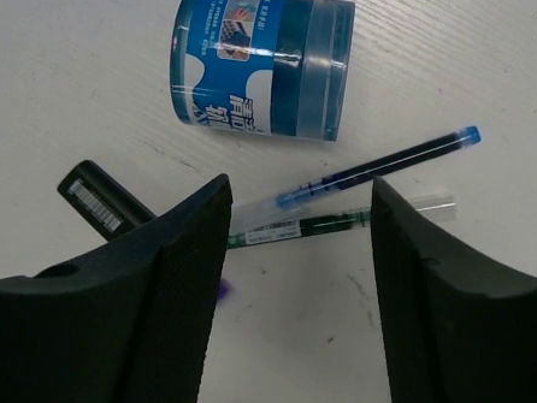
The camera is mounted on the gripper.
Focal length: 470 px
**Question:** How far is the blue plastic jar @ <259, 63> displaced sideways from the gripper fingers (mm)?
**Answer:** Left by 17 millimetres.

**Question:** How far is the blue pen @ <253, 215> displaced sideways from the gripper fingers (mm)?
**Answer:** Left by 30 millimetres.

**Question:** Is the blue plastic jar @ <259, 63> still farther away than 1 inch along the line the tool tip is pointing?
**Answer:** Yep.

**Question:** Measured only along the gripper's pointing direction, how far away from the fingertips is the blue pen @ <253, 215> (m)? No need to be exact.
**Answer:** 0.05 metres.

